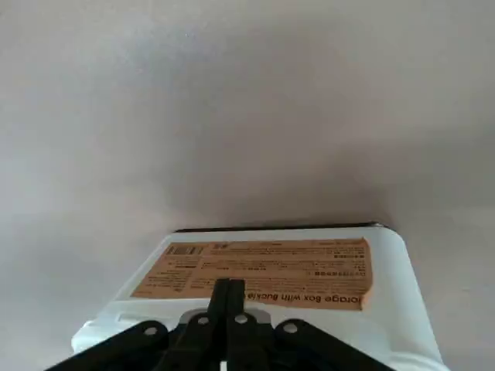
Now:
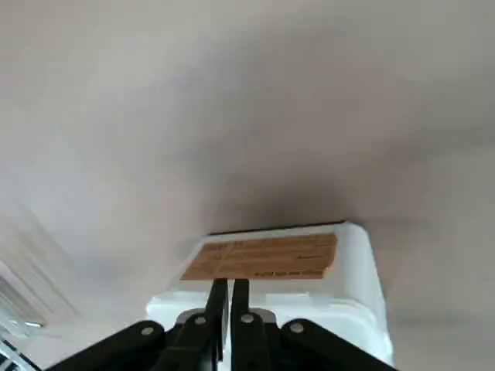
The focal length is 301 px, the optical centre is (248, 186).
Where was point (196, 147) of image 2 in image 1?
[171, 100]
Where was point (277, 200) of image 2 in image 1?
[281, 188]
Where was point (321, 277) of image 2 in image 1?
[359, 308]
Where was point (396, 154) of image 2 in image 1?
[474, 130]
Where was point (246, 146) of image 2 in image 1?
[247, 103]
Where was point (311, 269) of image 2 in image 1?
[339, 294]
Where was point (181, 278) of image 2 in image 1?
[132, 294]
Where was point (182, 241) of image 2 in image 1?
[140, 238]
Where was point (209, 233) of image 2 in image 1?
[177, 230]
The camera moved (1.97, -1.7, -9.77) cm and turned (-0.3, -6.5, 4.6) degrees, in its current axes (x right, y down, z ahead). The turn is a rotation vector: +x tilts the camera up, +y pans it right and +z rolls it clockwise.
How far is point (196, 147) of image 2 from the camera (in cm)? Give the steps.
Same point in image 1: (171, 100)
Lens distortion: small
Without the rotation = (171, 100) rotated by (0.3, 6.5, -4.6) degrees = (200, 105)
Shift in y = 105 − 147 = -42 px
Pixels from centre = 105 − 186 = -81 px
Depth = (focal length × move down − pixels from centre × move ahead) / shift = (301 × (-1.7) − (-81) × (-9.77)) / (-42) = (-511.7 − 791.37) / (-42) = -1303.07 / (-42) = 31.0 cm
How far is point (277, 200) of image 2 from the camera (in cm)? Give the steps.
Same point in image 1: (281, 188)
Lens distortion: small
Without the rotation = (281, 188) rotated by (0.3, 6.5, -4.6) degrees = (316, 182)
Shift in x = 316 − 277 = 39 px
Pixels from centre = 316 − 248 = 68 px
Depth = (focal length × move right − pixels from centre × move ahead) / shift = (301 × 1.97 − 68 × (-9.77)) / 39 = (592.97 − (-664.36)) / 39 = 1257.33 / 39 = 32.2 cm
